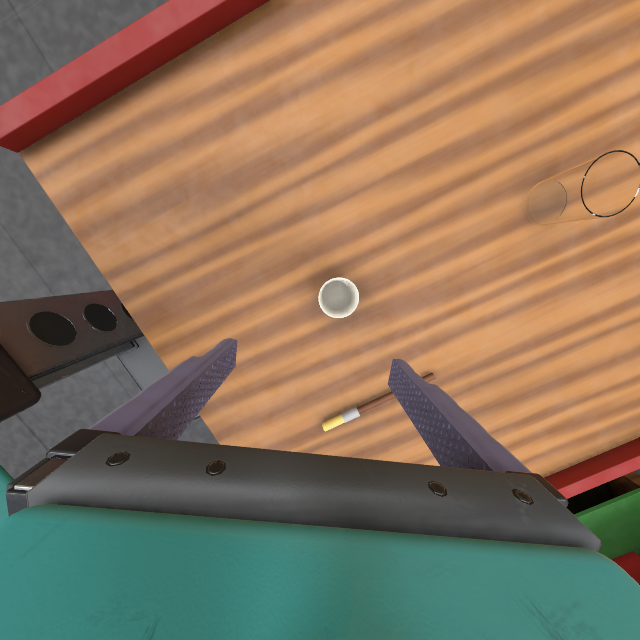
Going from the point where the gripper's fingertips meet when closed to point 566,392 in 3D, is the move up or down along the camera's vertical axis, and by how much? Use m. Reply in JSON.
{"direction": "down", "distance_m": 0.101}

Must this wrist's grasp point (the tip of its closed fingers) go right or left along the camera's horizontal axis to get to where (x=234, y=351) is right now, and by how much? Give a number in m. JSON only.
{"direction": "left", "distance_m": 0.063}

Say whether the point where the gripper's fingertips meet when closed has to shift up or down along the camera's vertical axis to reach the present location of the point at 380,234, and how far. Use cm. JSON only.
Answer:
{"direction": "up", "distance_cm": 17.2}

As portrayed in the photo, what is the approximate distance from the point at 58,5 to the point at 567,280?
197.9 cm

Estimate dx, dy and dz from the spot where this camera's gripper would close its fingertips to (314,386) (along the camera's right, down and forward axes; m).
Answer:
(-0.005, 0.085, 0.239)

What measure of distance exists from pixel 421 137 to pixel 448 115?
0.05 m

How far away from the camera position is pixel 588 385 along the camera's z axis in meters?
0.46

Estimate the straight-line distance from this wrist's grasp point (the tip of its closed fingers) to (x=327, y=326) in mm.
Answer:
218

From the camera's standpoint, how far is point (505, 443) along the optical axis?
0.48 meters

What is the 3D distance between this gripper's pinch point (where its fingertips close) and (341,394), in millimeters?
267

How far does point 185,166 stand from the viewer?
0.36 m

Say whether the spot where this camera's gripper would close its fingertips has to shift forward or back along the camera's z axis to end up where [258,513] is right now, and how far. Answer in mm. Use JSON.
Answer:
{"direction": "back", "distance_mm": 152}

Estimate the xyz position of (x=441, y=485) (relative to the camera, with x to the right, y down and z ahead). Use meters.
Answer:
(0.033, 0.045, 0.067)

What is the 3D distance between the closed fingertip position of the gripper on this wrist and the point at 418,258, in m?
0.29

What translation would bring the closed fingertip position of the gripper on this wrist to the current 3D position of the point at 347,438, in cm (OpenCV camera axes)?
(5.7, 19.1, 26.3)

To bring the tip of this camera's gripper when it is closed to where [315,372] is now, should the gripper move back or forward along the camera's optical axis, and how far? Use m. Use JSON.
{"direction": "forward", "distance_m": 0.233}

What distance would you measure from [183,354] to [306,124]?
1.351ft

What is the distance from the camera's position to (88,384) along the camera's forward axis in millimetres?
1322

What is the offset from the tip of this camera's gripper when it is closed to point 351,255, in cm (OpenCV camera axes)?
(5.6, -14.0, 19.3)

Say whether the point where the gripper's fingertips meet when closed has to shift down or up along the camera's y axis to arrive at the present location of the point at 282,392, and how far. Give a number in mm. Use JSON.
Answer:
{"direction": "down", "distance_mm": 96}
